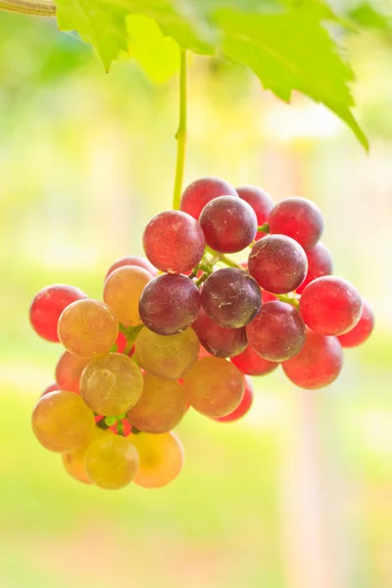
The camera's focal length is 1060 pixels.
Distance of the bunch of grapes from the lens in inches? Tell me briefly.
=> The depth is 14.1 inches.
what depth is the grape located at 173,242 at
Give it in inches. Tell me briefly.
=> Roughly 13.3 inches.
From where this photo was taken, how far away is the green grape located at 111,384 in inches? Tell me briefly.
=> It's about 13.7 inches away.
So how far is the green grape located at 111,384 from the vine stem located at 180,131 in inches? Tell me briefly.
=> 3.8 inches or so.
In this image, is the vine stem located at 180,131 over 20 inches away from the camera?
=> No
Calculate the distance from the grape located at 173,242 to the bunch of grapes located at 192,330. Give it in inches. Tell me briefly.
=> My estimate is 1.4 inches.
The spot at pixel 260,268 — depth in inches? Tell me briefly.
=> Close to 13.7 inches.
